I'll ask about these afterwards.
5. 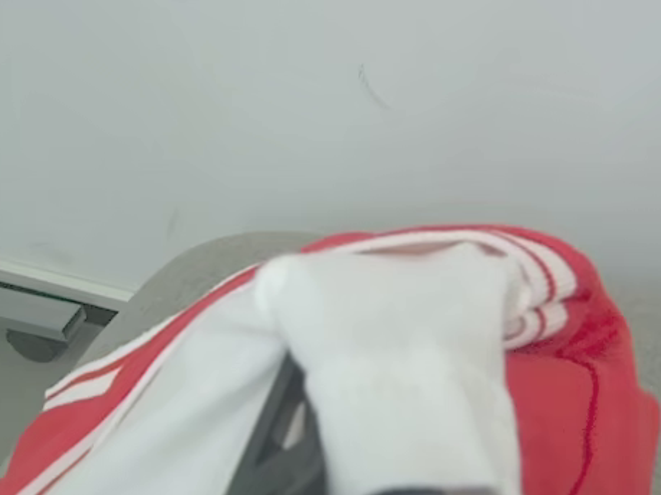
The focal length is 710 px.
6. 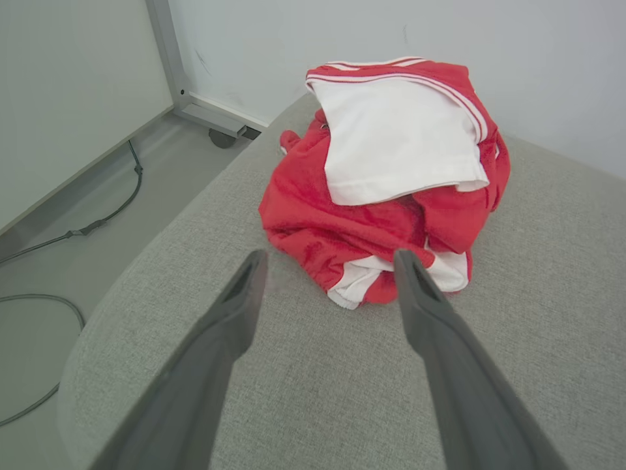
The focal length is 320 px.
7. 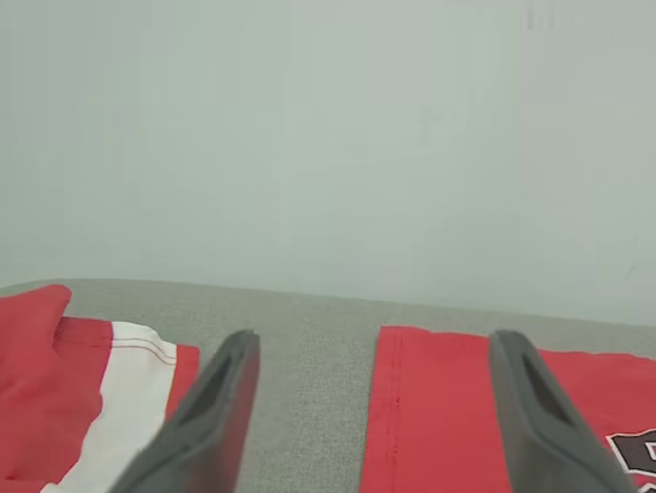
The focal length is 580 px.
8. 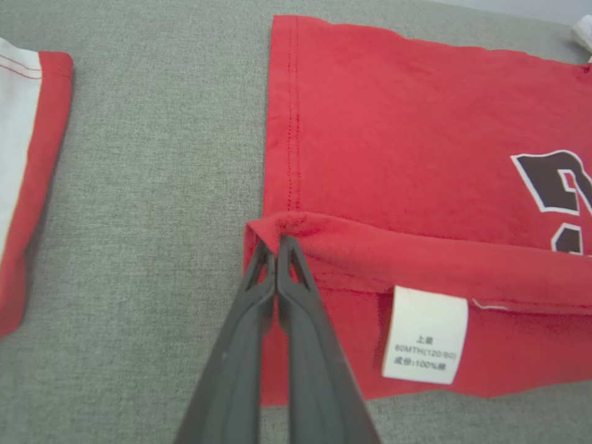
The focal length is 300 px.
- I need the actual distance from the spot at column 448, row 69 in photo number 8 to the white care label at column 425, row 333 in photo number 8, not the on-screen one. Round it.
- about 7 in
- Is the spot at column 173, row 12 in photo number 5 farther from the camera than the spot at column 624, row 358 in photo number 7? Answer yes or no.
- yes
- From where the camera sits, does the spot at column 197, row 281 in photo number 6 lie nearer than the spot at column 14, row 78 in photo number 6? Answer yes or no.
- yes
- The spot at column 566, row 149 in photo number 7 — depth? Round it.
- about 23 in
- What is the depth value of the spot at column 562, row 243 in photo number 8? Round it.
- about 6 in
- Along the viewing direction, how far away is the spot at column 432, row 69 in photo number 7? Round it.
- about 23 in
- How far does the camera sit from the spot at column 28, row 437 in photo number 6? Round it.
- about 18 in
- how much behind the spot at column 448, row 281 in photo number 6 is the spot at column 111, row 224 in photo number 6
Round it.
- about 18 in
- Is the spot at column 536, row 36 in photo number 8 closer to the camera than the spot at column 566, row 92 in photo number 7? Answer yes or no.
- yes
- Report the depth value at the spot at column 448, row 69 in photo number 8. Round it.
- about 8 in
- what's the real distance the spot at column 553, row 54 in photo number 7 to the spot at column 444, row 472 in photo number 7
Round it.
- about 17 in
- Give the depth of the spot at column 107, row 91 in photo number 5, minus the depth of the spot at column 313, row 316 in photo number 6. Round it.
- 13 in
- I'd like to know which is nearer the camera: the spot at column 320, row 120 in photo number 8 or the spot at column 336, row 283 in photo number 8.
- the spot at column 336, row 283 in photo number 8
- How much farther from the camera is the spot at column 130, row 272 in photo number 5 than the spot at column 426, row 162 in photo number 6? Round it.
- 20 in
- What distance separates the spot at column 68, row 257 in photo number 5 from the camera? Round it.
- about 29 in
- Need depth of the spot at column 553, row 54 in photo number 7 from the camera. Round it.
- about 22 in
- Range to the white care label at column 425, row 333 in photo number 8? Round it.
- about 4 in
